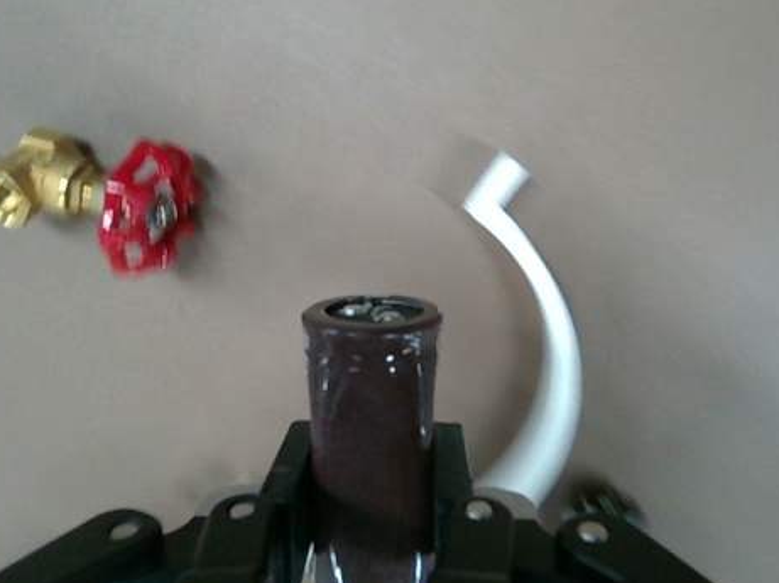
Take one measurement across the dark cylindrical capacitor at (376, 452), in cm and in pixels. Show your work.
Physical size ≈ 2.4 cm
Endpoints: (313, 452), (428, 452)
Size in pixels = 428 - 313 = 115 px
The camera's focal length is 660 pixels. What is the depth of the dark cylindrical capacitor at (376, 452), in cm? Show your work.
Depth = focal length · physical size / size in pixels = 660 · 2.4 / 115 = 13.8 cm
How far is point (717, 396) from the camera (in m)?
0.269
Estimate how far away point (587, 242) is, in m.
0.264
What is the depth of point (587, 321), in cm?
26.8
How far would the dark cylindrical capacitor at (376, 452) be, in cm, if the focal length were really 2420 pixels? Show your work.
Depth = focal length · physical size / size in pixels = 2420 · 2.4 / 115 = 50.5 cm
